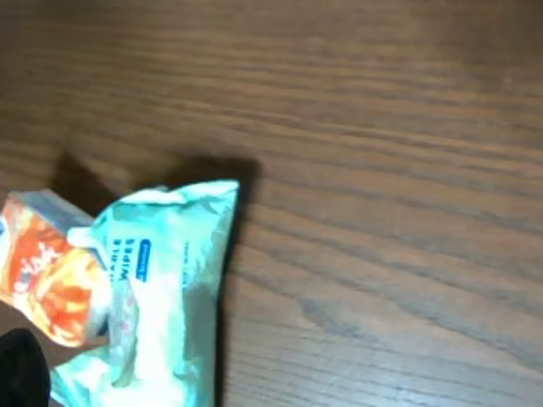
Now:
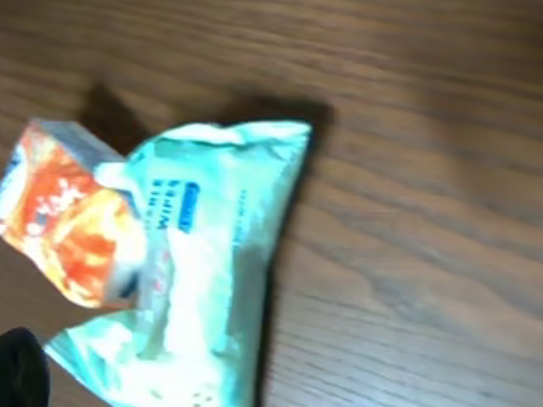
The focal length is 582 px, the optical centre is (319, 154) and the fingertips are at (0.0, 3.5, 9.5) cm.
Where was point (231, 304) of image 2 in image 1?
[186, 335]
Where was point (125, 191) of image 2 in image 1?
[93, 249]
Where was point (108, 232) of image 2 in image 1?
[82, 283]
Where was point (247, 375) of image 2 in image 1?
[207, 390]
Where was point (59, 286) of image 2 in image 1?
[46, 332]
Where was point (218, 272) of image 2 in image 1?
[172, 310]
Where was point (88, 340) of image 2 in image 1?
[73, 374]
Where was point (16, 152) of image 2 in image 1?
[0, 222]
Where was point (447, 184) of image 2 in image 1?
[354, 221]
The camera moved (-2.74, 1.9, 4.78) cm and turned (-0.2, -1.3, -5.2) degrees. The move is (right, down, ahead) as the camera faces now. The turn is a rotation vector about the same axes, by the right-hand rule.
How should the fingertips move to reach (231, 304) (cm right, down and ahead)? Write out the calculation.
In image 1: (186, 335)
Lens distortion: small
Corrected for the turn = (186, 335) rotated by (0.2, 1.3, 5.2) degrees = (184, 320)
Disparity in x = 184 - 231 = -47 px
Pixels from centre = 184 - 319 = -135 px
Depth = (focal length * move right - pixels from centre * move ahead) / disparity = (582 * (-2.74) - (-135) * 4.78) / (-47) = (-1594.68 - (-645.3)) / (-47) = -949.38 / (-47) = 20.2 cm
Right of the camera = (x - centre x) * depth / focal length = (231 - 319) * 20.2 / 582 = -3.1 cm
Down from the camera = (y - centre y) * depth / focal length = (304 - 154) * 20.2 / 582 = 5.2 cm
Offset = (right, down, depth) - fingertips = (-3.1, 5.2, 20.2) - (0.0, 3.5, 9.5) = (-3.1, 1.7, 10.7) cm
Between the fingers? no
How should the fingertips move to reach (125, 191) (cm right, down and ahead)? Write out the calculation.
In image 1: (93, 249)
Lens distortion: small
Corrected for the turn = (93, 249) rotated by (0.2, 1.3, 5.2) degrees = (101, 226)
Disparity in y = 226 - 191 = 35 px
Pixels from centre = 226 - 154 = 72 px
Depth = (focal length * move down - pixels from centre * move ahead) / disparity = (582 * 1.9 - 72 * 4.78) / 35 = (1105.8 - 344.16) / 35 = 761.64 / 35 = 21.8 cm
Right of the camera = (x - centre x) * depth / focal length = (125 - 319) * 21.8 / 582 = -7.3 cm
Down from the camera = (y - centre y) * depth / focal length = (191 - 154) * 21.8 / 582 = 1.4 cm
Offset = (right, down, depth) - fingertips = (-7.3, 1.4, 21.8) - (0.0, 3.5, 9.5) = (-7.3, -2.1, 12.3) cm
Between the fingers? no
